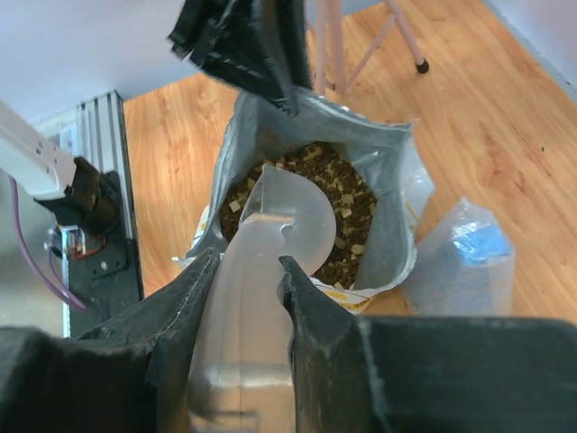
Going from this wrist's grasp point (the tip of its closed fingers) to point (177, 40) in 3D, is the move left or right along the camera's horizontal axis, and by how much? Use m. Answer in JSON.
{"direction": "left", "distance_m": 0.058}

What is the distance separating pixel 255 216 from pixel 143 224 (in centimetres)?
51.5

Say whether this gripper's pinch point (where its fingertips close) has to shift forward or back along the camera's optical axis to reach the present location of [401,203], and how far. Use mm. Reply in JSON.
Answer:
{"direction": "forward", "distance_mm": 144}

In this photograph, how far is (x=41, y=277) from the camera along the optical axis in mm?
605

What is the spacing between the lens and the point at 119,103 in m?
0.79

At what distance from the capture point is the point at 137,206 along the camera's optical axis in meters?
0.65

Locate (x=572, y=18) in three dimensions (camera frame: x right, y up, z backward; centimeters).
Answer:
(41.0, 28.7, -58.3)

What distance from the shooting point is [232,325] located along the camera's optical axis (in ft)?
0.34

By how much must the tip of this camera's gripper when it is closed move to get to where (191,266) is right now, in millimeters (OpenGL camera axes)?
(-17, 0, 20)

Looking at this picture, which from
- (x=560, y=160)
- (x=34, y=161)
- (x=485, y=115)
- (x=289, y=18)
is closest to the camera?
(x=289, y=18)

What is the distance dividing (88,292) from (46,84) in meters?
0.43

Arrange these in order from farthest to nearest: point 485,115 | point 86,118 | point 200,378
point 86,118, point 485,115, point 200,378

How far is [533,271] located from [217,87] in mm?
601

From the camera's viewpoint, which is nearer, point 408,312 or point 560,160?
point 408,312

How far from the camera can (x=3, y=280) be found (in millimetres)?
631

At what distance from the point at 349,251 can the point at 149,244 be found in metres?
0.36

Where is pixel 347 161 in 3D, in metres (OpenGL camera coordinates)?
(0.058, 0.056, -0.392)

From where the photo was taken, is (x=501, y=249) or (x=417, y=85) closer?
(x=501, y=249)

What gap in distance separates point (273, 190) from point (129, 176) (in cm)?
57.7

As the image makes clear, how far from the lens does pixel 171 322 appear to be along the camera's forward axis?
8.3 cm

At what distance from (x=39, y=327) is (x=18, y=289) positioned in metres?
0.09

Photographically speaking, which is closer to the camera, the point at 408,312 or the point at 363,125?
the point at 363,125

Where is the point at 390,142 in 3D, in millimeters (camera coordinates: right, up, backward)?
(81, 58, -312)

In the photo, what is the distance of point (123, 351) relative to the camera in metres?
0.05

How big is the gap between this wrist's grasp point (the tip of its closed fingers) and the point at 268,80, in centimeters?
16.4

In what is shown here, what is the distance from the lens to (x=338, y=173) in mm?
395

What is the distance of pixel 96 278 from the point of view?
599 millimetres
